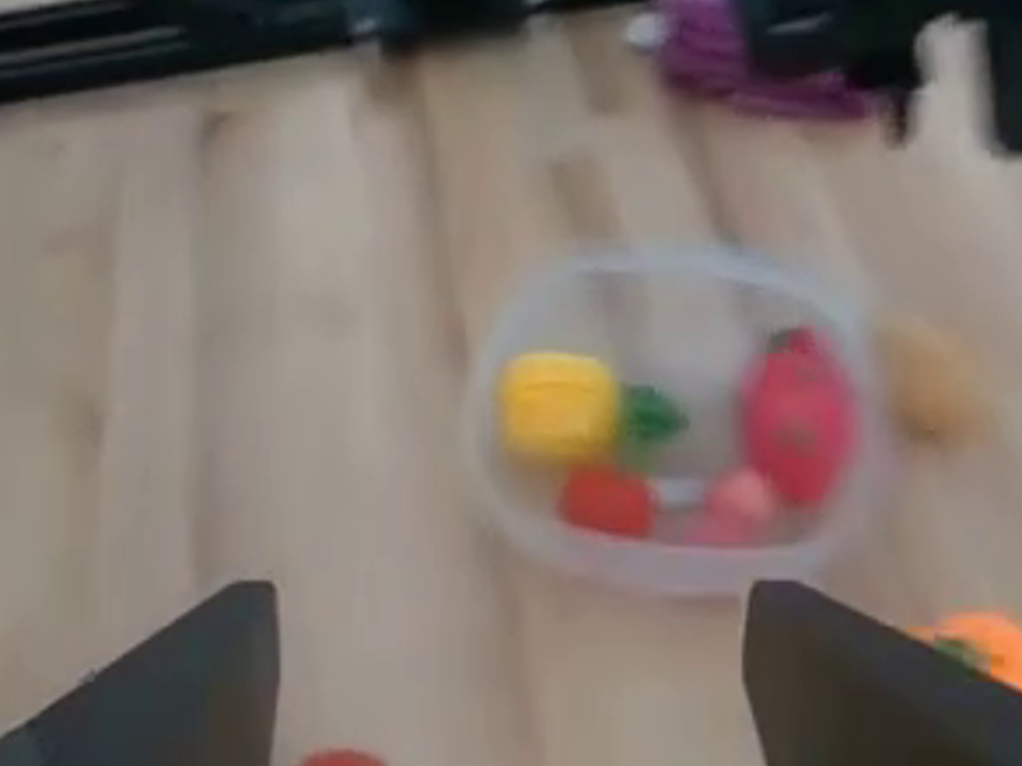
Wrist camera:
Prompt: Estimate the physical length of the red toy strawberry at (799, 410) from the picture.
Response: 76 millimetres

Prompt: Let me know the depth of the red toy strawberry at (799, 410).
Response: 469 millimetres

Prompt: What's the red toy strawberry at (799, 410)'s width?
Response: 47 millimetres

